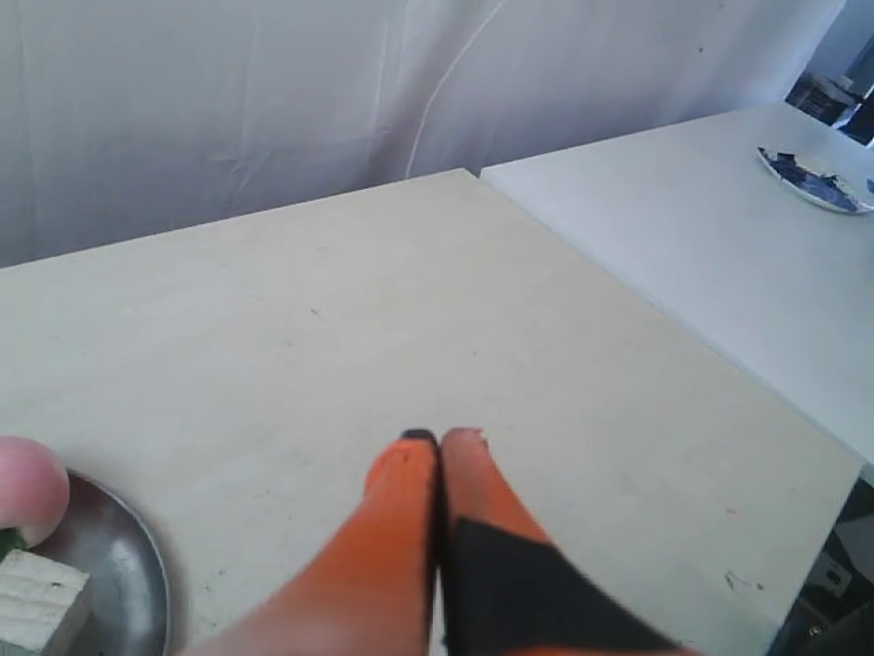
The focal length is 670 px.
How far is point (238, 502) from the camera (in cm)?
54.0
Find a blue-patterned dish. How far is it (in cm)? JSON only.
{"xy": [814, 181], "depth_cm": 156.2}
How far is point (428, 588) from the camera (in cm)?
7.5
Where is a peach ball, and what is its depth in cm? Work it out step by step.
Pixel: (27, 487)
Endpoints: (34, 442), (34, 544)
Span in the image = 544 - 442 = 102 px
Real span ≈ 6.6 cm
Distance = focal length · real span / span in the image = 670 · 6.6 / 102 = 43.4 cm
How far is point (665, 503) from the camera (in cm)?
66.9
